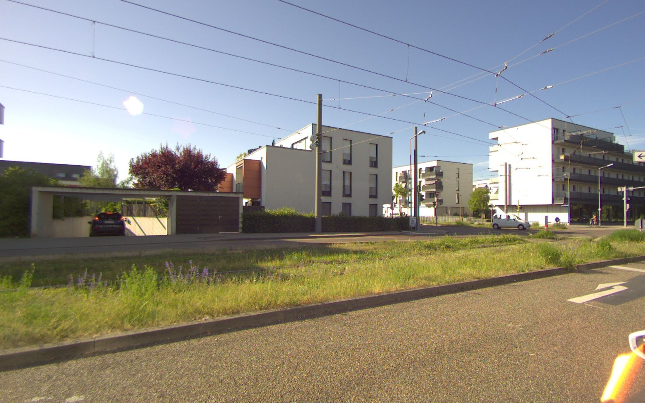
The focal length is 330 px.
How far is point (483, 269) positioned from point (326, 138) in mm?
24326

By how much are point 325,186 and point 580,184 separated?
2054 inches

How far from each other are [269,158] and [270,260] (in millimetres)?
18419

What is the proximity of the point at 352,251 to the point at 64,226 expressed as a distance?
884 inches

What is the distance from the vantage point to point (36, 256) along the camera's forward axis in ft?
31.8

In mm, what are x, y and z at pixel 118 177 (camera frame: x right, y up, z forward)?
(-32130, 3886, 51436)

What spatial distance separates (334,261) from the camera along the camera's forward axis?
9.60 meters

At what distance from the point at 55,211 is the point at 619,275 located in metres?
26.4

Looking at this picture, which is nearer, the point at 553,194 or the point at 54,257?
the point at 54,257

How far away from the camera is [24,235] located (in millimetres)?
16060

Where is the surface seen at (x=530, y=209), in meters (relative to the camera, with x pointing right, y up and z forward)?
(35.43, -0.83, 56.93)

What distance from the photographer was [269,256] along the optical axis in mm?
10342

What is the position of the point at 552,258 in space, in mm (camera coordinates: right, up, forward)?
(5815, -1333, 8459)

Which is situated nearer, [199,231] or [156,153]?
[199,231]

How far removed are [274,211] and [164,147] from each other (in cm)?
1162

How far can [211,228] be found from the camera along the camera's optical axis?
21.1m

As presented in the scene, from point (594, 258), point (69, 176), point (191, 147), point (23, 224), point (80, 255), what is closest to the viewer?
point (594, 258)

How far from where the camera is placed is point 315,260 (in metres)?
9.45

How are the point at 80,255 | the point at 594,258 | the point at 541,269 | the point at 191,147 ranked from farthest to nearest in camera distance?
the point at 191,147, the point at 80,255, the point at 594,258, the point at 541,269

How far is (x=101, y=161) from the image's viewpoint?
50753 millimetres

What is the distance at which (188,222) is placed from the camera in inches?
808

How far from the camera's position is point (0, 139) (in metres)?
28.3

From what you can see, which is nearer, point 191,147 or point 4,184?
point 4,184
